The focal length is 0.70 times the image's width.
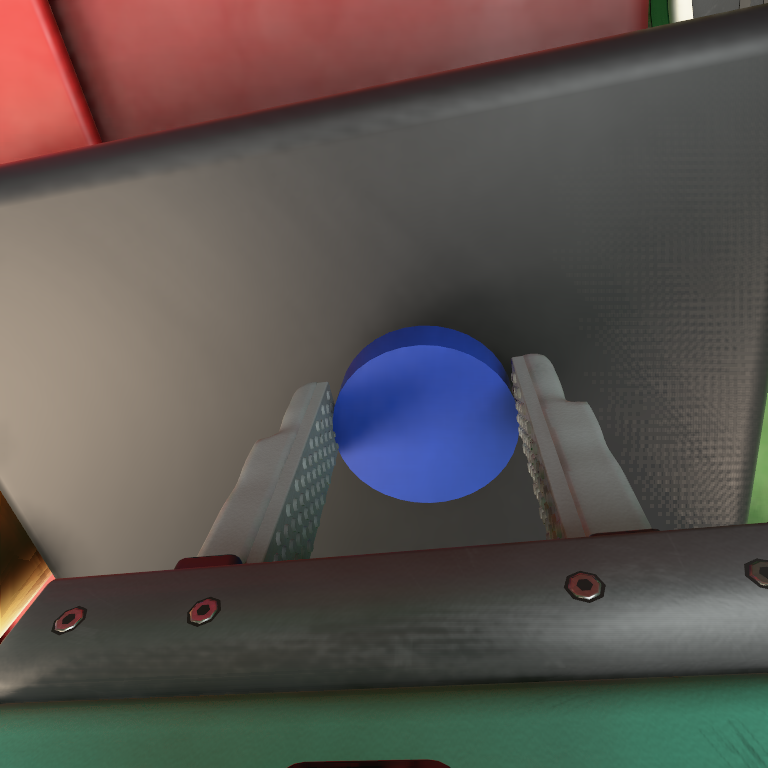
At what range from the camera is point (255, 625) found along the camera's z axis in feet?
0.233

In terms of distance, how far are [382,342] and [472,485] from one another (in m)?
0.052

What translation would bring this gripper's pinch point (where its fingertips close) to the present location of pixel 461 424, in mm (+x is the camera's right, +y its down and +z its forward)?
(11, 8, -8)

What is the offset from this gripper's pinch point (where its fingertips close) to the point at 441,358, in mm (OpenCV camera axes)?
(4, -11, -17)

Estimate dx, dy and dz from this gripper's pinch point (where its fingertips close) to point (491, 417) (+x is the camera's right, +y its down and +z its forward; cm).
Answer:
(1.9, 0.5, -1.0)

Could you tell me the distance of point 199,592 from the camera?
7.8cm

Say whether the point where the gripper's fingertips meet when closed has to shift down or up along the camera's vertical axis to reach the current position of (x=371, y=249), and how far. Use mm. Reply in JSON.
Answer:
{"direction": "up", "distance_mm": 45}

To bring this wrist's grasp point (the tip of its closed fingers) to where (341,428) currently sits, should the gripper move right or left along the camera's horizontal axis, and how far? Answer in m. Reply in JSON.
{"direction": "left", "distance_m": 0.024}

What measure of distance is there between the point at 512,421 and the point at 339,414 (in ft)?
0.163

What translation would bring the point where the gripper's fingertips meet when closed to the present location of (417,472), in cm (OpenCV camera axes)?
(-0.1, 2.3, 0.1)

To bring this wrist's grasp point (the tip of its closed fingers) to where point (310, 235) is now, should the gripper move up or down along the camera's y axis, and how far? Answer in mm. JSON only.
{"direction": "up", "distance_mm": 49}

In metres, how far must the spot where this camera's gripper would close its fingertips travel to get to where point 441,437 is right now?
0.014

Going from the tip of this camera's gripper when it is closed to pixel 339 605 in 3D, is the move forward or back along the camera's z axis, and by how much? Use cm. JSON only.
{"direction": "back", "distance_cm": 9.3}

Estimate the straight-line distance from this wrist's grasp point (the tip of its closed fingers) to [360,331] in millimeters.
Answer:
32

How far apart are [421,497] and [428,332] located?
0.173ft

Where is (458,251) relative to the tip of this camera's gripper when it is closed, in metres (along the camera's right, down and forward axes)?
(0.011, -0.045, 0.002)

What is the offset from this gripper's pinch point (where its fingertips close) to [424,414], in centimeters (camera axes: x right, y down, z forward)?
(0.0, 0.5, -0.9)

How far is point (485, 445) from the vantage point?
15.9cm

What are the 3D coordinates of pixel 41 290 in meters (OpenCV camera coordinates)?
(-0.111, -0.030, 0.177)

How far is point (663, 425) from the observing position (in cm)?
19.1
